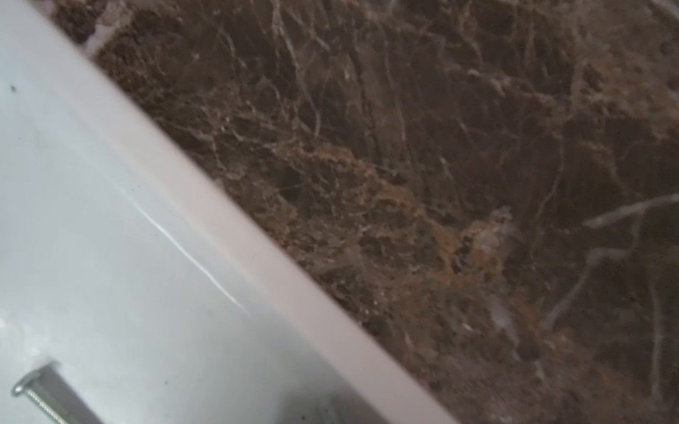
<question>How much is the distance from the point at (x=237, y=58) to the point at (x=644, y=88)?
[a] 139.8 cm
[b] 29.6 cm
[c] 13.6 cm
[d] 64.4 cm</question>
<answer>[c]</answer>
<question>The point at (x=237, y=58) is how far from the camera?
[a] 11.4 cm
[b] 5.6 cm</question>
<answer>[a]</answer>
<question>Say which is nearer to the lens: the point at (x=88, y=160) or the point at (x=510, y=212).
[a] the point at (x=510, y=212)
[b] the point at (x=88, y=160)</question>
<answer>[b]</answer>
